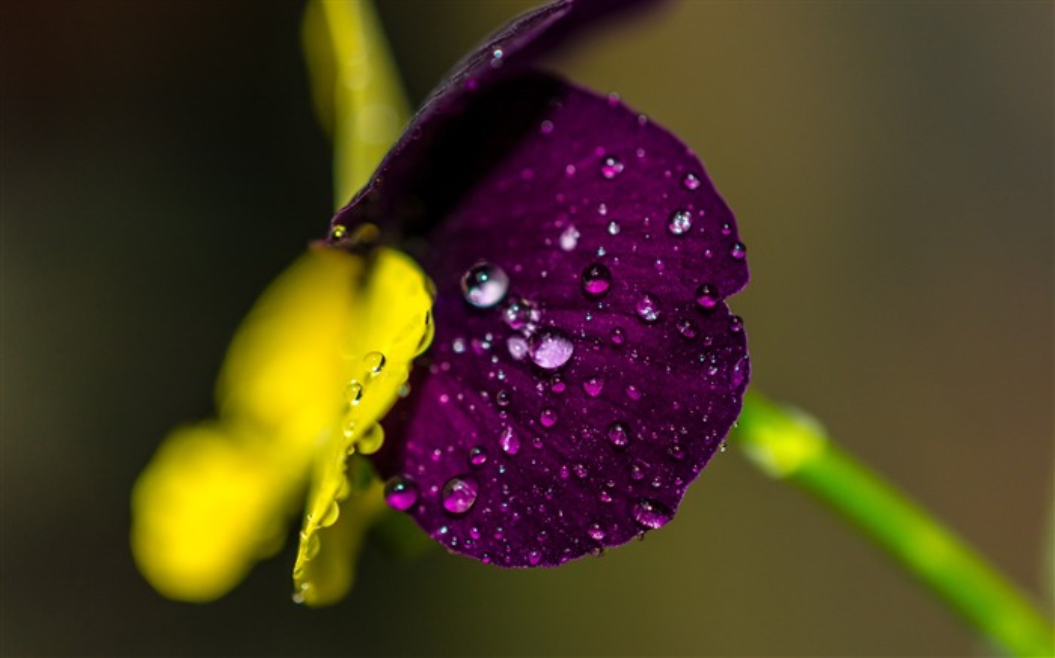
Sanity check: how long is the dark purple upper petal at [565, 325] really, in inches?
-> 0.6 inches.
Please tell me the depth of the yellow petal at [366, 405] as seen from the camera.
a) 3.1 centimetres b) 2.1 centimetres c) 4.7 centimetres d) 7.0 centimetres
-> c
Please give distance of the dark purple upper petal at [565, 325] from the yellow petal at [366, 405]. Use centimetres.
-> 0.7 centimetres.
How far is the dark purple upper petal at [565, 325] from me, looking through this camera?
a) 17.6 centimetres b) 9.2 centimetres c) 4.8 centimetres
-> c
